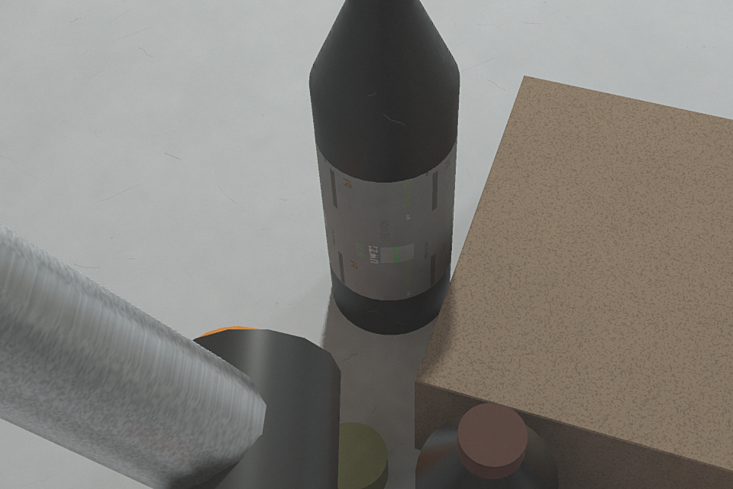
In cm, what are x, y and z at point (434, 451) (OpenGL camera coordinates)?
(3.1, -9.6, -47.8)

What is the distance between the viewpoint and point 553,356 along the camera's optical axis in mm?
541

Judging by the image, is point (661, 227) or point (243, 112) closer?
point (661, 227)

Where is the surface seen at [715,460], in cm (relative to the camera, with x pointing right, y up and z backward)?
(17.0, -10.5, -50.4)

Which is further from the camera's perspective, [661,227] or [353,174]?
[661,227]

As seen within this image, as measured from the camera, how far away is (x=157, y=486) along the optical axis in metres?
0.35

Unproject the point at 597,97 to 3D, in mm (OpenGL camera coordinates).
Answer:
(145, 92, -649)

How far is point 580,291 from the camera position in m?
0.56

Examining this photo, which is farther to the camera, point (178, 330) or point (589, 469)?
point (178, 330)

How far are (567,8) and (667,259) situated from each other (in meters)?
0.31

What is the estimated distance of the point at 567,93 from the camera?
0.65m

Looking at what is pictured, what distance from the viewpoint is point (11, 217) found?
0.71m

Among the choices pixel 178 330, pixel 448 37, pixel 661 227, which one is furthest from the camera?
pixel 448 37

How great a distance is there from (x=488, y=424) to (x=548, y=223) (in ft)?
0.58

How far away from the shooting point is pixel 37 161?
744 mm

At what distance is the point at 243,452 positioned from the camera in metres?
0.36

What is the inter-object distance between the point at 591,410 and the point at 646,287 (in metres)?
0.08

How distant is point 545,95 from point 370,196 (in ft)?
0.57

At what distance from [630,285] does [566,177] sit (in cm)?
8.1

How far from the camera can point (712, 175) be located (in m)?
0.61

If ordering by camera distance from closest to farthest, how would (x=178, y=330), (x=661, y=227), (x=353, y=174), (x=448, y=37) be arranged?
(x=353, y=174)
(x=661, y=227)
(x=178, y=330)
(x=448, y=37)

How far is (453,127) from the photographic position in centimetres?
52.6

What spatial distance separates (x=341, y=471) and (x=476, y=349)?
10.3 cm
